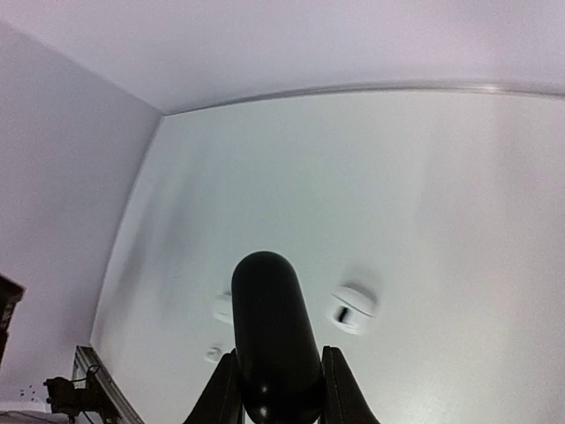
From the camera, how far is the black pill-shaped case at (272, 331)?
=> 8.0 centimeters
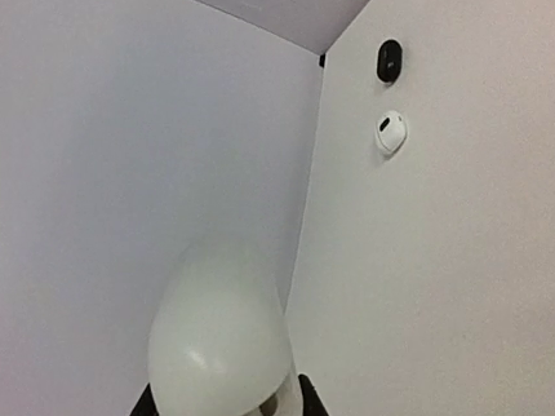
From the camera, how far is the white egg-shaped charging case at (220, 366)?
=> 6.7 centimeters
